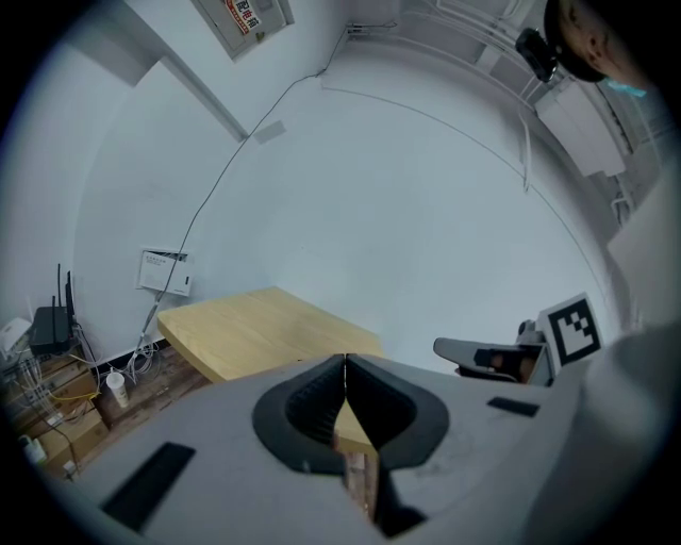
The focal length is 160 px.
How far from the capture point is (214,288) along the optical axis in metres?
0.850

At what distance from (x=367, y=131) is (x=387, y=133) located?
0.118 m

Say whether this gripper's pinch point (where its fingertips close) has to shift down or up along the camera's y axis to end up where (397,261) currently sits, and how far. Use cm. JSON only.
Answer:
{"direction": "up", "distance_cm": 10.5}

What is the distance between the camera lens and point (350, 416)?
244 millimetres

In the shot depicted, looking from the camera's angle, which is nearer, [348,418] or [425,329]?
[348,418]

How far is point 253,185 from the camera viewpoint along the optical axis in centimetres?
80.8

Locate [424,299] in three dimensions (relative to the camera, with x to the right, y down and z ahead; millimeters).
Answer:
(417, 142, 762)

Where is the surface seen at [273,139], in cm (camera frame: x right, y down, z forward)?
(-42.7, -82.7, 79.4)

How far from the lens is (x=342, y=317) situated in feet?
2.621

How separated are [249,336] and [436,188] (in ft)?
3.381

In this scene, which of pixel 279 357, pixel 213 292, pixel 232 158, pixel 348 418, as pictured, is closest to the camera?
pixel 348 418

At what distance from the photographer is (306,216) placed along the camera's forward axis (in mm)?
792

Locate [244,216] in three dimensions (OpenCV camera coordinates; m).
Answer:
(-0.565, -0.319, 0.818)

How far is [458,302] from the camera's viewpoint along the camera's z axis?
74.7 centimetres

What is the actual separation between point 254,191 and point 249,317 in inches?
29.59

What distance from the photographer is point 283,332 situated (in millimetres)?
445

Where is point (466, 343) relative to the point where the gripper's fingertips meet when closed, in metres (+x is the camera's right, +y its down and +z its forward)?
(0.135, 0.029, 0.039)

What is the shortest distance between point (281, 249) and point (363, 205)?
0.478 meters

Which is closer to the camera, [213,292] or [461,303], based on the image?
[461,303]

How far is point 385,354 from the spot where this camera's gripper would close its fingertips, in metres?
0.815

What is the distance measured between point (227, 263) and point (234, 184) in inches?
19.35

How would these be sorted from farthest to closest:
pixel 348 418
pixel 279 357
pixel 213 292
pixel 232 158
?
pixel 213 292
pixel 232 158
pixel 279 357
pixel 348 418

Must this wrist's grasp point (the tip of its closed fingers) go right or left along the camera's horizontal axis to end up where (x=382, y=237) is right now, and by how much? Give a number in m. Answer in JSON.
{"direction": "right", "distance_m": 0.191}

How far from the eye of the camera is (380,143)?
2.457ft

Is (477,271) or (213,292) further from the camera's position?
(213,292)

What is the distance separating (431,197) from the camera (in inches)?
29.13

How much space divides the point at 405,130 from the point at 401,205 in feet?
1.680
